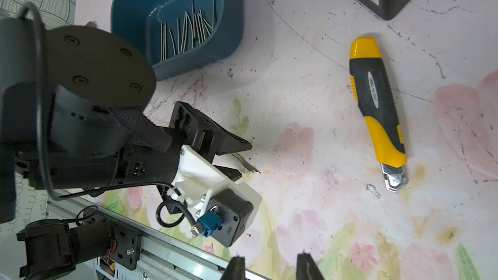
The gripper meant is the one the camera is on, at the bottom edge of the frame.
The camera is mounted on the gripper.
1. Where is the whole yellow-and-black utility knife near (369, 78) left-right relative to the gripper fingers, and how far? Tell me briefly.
Probably 105 millimetres to the right.
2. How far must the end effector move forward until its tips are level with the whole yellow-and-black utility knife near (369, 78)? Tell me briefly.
Estimated 177 millimetres.
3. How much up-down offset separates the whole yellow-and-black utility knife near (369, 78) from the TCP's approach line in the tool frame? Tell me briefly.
Roughly 38 millimetres up.
